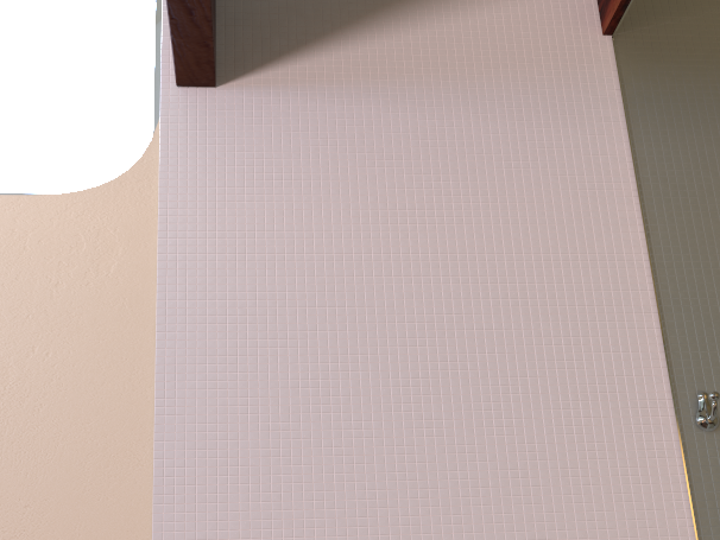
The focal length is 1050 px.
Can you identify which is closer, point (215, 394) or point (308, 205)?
point (215, 394)

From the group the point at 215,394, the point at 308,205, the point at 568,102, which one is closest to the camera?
the point at 215,394

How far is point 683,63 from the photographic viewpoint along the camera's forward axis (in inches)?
86.4

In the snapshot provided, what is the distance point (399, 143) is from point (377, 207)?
0.18m

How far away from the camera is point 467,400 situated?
2.14 metres

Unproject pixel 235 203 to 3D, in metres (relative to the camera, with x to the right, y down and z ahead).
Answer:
(-0.27, -0.14, 2.31)

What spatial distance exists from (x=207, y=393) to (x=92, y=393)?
0.23m

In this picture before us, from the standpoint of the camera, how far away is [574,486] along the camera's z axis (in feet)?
6.84

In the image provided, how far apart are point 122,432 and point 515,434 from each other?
79cm

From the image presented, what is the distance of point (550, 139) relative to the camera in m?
2.47

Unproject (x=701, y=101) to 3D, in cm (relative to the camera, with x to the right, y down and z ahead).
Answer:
(66, -33, 210)

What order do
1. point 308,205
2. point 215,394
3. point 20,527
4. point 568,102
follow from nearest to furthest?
point 20,527
point 215,394
point 308,205
point 568,102

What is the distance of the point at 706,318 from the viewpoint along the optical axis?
6.68 ft

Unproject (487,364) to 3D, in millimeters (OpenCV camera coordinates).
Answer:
(266, 198, 2186)

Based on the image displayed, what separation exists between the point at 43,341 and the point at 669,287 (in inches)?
51.0

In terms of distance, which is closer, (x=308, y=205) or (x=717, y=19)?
(x=717, y=19)

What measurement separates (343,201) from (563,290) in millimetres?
516

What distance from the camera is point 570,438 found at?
213cm

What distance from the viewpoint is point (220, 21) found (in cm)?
255

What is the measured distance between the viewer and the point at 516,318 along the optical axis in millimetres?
2241

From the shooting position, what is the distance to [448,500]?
2.05 metres

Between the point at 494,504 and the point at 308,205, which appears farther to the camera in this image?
the point at 308,205

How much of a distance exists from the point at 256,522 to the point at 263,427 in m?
0.19
